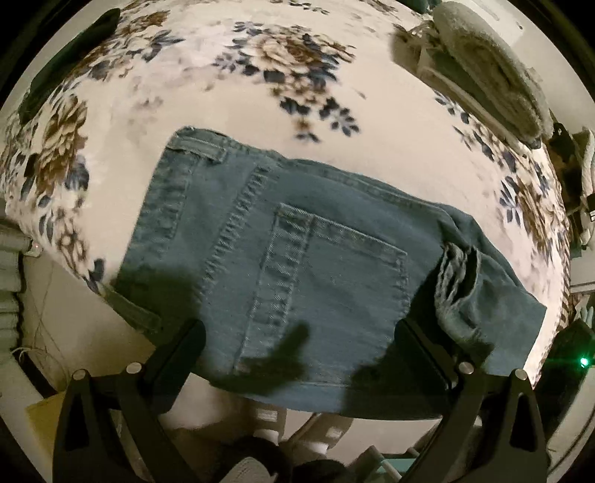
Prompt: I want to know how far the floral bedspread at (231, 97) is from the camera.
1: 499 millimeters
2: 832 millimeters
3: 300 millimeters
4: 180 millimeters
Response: 4

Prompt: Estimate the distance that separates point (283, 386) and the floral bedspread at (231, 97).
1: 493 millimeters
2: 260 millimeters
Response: 2

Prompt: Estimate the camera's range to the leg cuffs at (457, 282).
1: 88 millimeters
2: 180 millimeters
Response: 2

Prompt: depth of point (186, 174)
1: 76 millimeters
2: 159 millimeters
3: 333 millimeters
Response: 2

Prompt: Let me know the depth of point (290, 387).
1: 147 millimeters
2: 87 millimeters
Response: 1

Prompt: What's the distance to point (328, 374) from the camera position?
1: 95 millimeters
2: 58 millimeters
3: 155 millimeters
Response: 3

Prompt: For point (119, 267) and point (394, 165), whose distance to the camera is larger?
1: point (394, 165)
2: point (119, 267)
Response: 1

